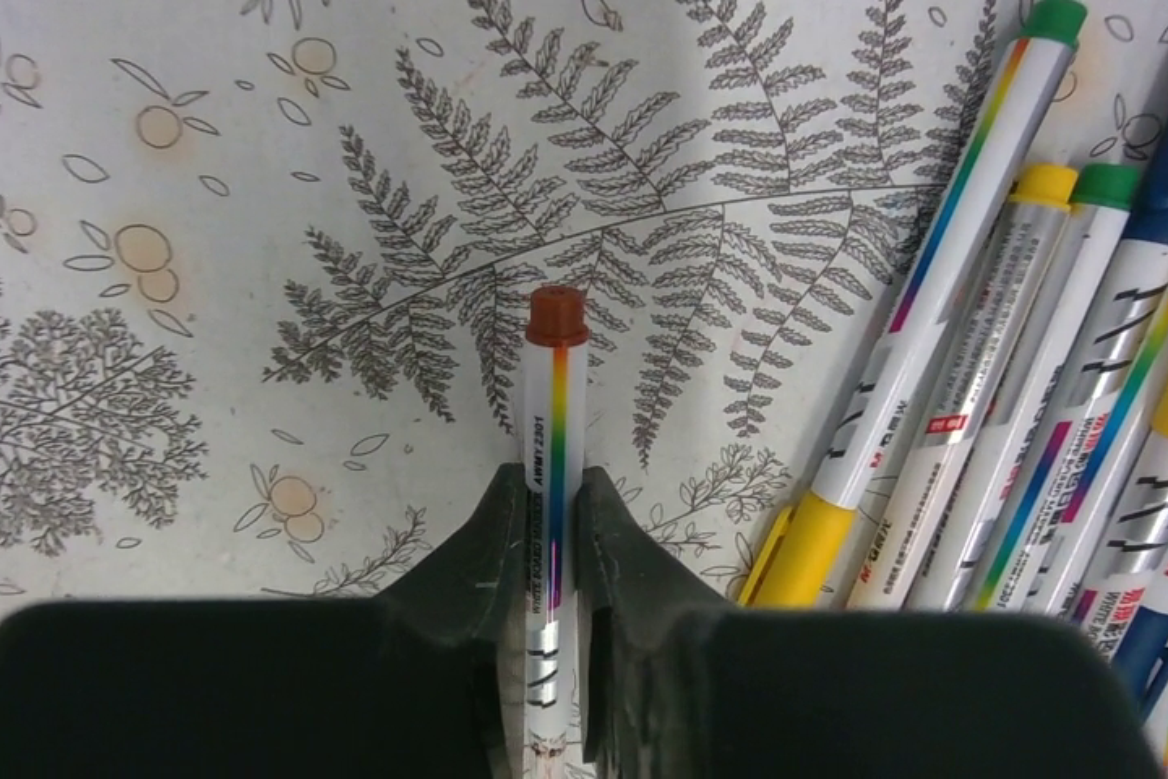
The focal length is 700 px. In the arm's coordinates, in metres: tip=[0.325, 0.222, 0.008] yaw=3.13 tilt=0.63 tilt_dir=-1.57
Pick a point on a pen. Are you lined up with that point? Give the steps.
Pen: at (1024, 242)
Where the gripper would land if lowered straight down: (556, 483)
Gap right in the image ≈ 0.090 m
Gap up in the image ≈ 0.050 m
Image right, in the arm's axes = (cos(yaw), sin(yaw)) = (cos(3.13), sin(3.13)) = (-1.000, 0.012)
Image up, in the arm's axes = (-sin(yaw), cos(yaw)) = (-0.012, -1.000)
Move = gap right · image right + gap up · image up = 0.090 · (-1.000, 0.012) + 0.050 · (-0.012, -1.000) = (-0.091, -0.049) m
New position = tip + move = (0.325, 0.222) + (-0.091, -0.049) = (0.234, 0.173) m
Distance to move = √((-0.091)² + (-0.049)²) = 0.103 m
Lined up (within 0.02 m)? 0.103 ≥ 0.02, so no
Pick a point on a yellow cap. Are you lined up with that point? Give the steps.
Yellow cap: at (1047, 179)
Where the gripper would land if lowered straight down: (556, 483)
Gap right in the image ≈ 0.092 m
Gap up in the image ≈ 0.061 m
Image right, in the arm's axes = (cos(yaw), sin(yaw)) = (cos(3.13), sin(3.13)) = (-1.000, 0.012)
Image up, in the arm's axes = (-sin(yaw), cos(yaw)) = (-0.012, -1.000)
Move = gap right · image right + gap up · image up = 0.092 · (-1.000, 0.012) + 0.061 · (-0.012, -1.000) = (-0.093, -0.060) m
New position = tip + move = (0.325, 0.222) + (-0.093, -0.060) = (0.232, 0.162) m
Distance to move = √((-0.093)² + (-0.060)²) = 0.111 m
Lined up (within 0.02 m)? 0.111 ≥ 0.02, so no
